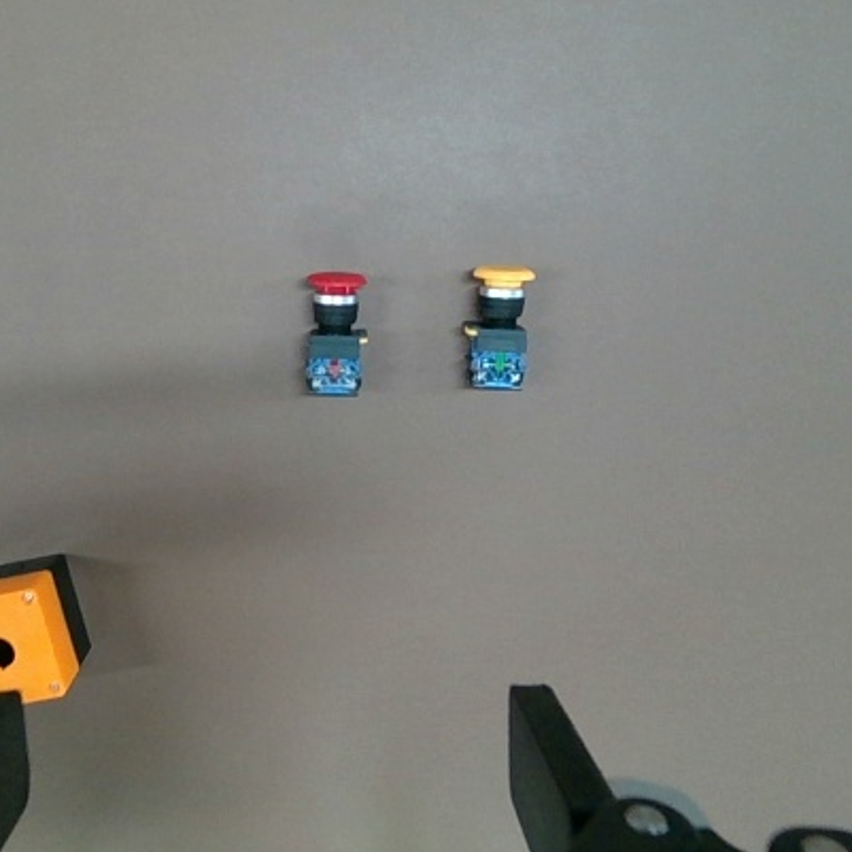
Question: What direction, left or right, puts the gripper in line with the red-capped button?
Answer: right

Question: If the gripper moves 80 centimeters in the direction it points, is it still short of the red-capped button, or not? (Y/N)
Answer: N

